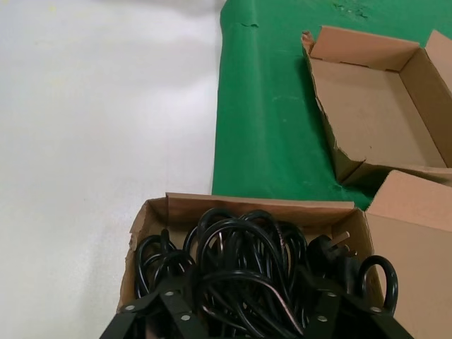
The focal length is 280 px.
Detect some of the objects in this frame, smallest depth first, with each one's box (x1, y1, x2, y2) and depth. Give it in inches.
brown cardboard box: [119, 171, 452, 339]; 10.9 in
green mat: [213, 0, 452, 208]; 13.8 in
brown cardboard box: [302, 26, 452, 186]; 17.1 in

